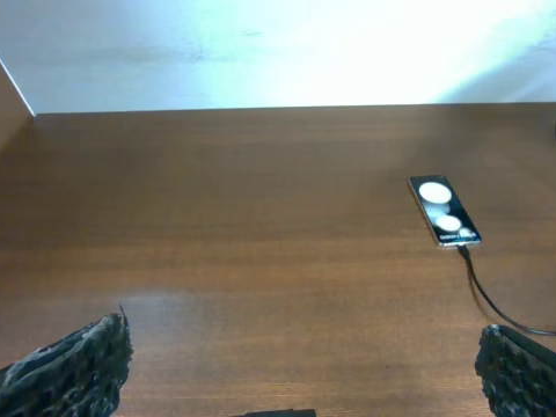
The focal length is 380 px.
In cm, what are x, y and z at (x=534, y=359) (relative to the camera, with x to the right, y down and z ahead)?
(5.3, 3.2, 7.3)

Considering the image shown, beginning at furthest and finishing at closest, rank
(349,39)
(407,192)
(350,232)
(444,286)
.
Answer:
(349,39) → (407,192) → (350,232) → (444,286)

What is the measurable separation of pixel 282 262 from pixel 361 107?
1.640 feet

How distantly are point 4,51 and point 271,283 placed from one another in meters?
0.748

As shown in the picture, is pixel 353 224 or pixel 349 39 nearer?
pixel 353 224

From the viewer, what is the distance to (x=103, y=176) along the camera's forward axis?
2.394 ft

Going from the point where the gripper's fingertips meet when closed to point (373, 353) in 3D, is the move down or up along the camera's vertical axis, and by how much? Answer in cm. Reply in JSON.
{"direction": "down", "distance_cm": 14.3}

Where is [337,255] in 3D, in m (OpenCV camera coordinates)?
(0.091, 0.071, 0.562)

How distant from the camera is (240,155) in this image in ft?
2.498

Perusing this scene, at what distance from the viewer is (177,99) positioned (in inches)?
34.86

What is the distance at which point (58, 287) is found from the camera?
54.6 centimetres

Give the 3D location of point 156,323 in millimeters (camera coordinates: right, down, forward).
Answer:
(-154, 148, 497)

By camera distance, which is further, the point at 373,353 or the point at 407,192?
the point at 407,192

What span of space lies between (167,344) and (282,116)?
22.24 inches

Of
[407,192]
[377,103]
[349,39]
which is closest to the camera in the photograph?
[407,192]

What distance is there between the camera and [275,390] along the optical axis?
42.4 cm

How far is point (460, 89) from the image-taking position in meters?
0.861

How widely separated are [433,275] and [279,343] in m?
0.240

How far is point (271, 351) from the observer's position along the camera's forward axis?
0.459 meters

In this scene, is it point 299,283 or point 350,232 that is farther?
point 350,232

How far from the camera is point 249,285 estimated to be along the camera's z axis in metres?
0.533

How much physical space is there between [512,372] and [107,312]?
20.58 inches

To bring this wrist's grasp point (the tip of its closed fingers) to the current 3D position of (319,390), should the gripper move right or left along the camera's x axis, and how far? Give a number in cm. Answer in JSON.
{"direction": "right", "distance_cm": 3.9}

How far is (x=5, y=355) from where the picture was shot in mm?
478

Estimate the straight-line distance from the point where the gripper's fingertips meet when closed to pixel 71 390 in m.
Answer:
0.052

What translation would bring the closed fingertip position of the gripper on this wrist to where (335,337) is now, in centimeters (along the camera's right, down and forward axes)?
(6.4, 12.8, 37.2)

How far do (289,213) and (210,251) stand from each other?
14.3 cm
